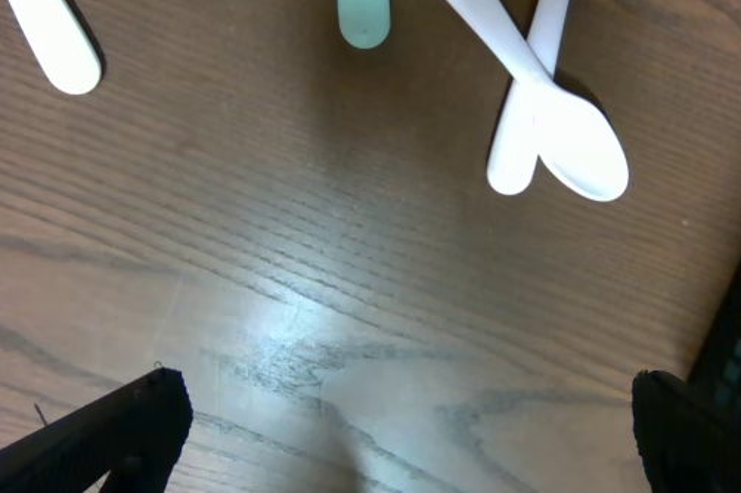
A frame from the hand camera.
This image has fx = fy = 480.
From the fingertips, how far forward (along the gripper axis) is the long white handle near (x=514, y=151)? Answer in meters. 0.144
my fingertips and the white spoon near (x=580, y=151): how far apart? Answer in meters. 0.161
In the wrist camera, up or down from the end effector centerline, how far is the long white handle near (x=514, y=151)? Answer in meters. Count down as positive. -0.007
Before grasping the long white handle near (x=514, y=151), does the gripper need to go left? No
